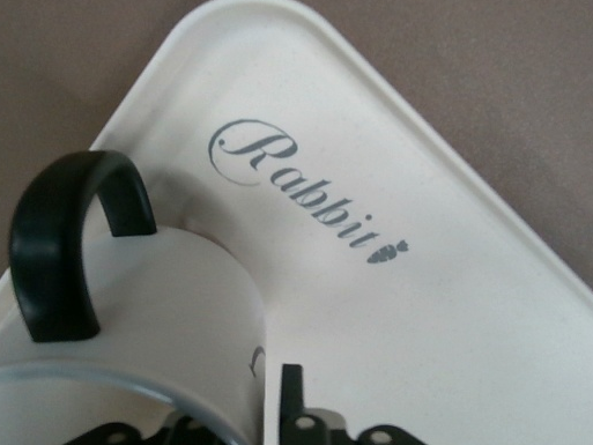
What's the camera depth reading for pixel (101,287)? -> 123 millimetres
How far is pixel (373,357) beyond pixel (458,56) as seen from the camera? -> 49 millimetres
If I'm looking through this camera, how far away is pixel (481,142)? -> 167 millimetres
Pick the farther one: pixel (345,290) or pixel (319,68). -> Pixel (345,290)
Any idea how far pixel (345,290) is from pixel (373,357)? -> 40 millimetres
What's the depth of pixel (534,128) in this frame? -> 166 millimetres
